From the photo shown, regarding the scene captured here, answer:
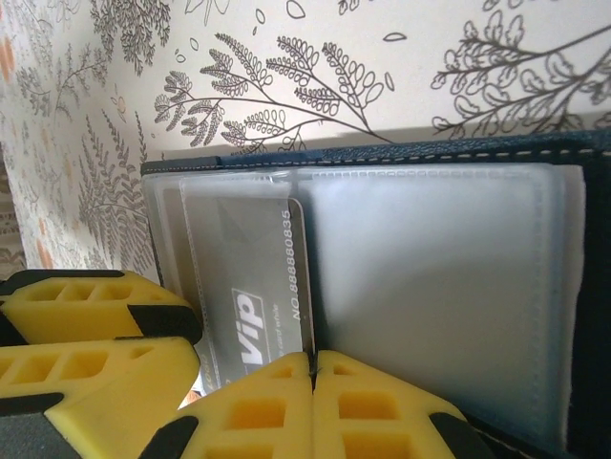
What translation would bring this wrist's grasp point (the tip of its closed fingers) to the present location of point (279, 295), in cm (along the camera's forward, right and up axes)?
(0.7, -0.9, 1.8)

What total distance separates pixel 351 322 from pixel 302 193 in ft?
0.105

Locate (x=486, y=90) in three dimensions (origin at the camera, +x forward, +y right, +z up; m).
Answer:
(0.062, 0.030, 0.023)

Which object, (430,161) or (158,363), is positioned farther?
(158,363)

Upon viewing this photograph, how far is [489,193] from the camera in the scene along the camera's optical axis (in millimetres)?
59

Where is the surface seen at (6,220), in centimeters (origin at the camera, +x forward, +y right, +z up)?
(55.4, -45.5, 1.3)

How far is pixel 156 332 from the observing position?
135 mm

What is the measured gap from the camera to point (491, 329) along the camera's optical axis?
0.063 meters

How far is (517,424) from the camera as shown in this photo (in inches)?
2.51

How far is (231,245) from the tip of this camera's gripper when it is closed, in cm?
4.4

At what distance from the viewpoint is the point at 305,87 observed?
90 mm

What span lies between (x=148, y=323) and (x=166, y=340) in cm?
2.1

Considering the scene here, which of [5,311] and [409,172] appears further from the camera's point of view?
[5,311]

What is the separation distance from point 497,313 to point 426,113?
38 millimetres

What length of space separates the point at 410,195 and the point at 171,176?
3.78 inches

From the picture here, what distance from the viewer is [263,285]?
0.104 m

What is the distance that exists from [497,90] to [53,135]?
31.1 cm

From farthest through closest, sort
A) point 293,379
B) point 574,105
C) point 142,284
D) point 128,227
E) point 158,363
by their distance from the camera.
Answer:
1. point 128,227
2. point 142,284
3. point 158,363
4. point 293,379
5. point 574,105

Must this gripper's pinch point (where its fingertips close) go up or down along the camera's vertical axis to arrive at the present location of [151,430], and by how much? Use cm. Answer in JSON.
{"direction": "down", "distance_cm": 2.2}

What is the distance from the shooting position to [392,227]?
0.072 meters

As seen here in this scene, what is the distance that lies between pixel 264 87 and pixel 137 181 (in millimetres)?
104

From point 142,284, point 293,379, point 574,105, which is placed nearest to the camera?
point 574,105

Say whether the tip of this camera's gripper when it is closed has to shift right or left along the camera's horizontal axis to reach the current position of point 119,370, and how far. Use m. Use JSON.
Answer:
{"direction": "left", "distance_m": 0.053}

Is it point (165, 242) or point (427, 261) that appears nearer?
point (427, 261)

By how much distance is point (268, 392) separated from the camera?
7.1 centimetres

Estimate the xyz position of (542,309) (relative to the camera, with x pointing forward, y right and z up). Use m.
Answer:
(0.057, 0.036, -0.012)

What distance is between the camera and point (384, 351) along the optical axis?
81mm
